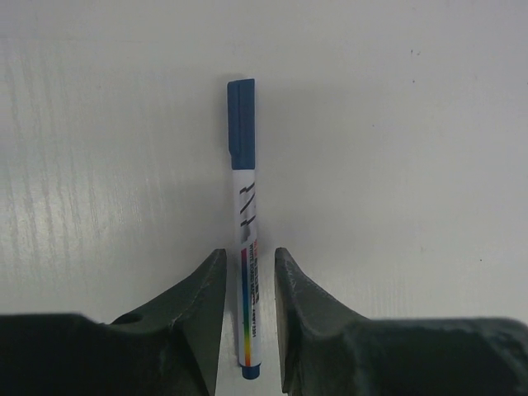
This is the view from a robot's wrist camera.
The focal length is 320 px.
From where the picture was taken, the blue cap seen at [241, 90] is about 14 cm away.
